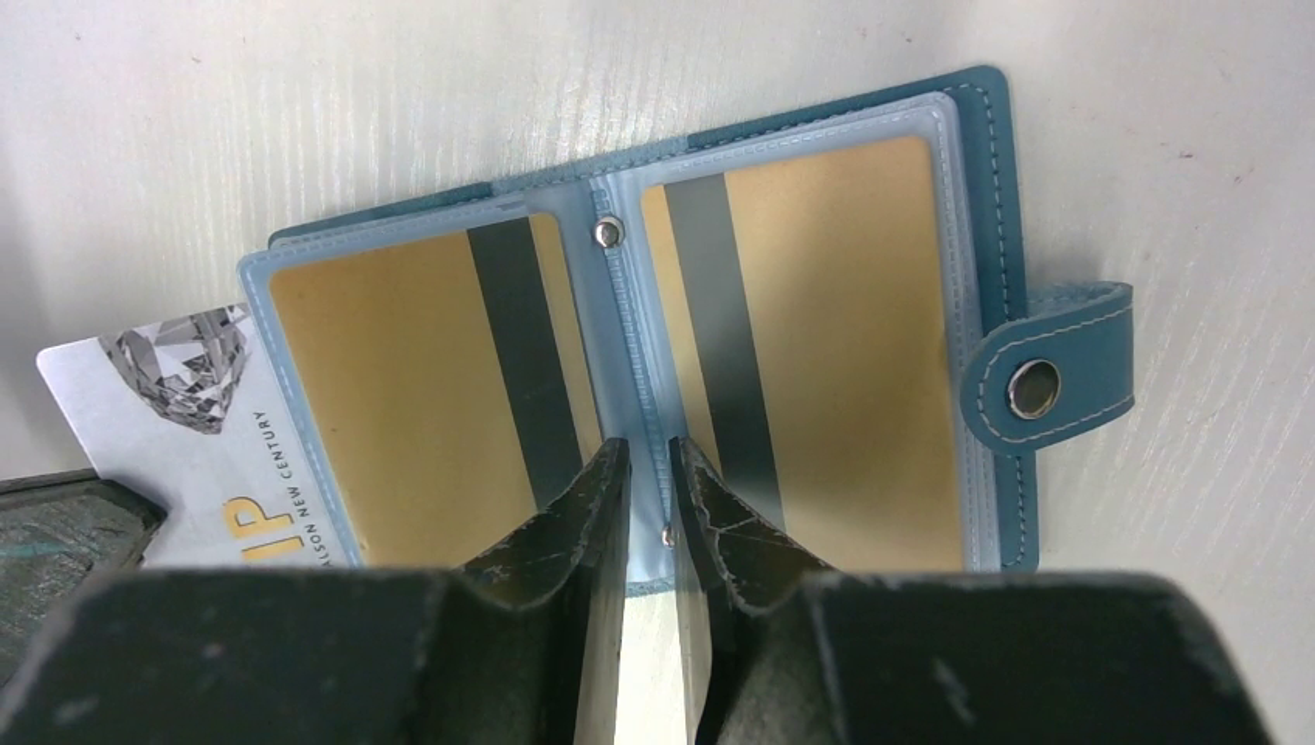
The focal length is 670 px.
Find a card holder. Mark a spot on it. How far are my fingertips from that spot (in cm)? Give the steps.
Where the fingertips would meet: pixel (646, 450), depth ≈ 15.0 cm
Card holder: pixel (800, 326), depth ≈ 13.7 cm
Forward = object depth − fingertip depth = 13.7 − 15.0 = -1.3 cm
Right of the fingertips ≈ 3.2 cm
Down from the fingertips ≈ -2.7 cm
Distance = √(forward² + right² + down²) = √((-1.3)² + 3.2² + (-2.7)²) = 4.4 cm
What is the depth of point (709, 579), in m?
0.07
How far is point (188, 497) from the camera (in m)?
0.13
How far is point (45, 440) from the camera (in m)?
0.21
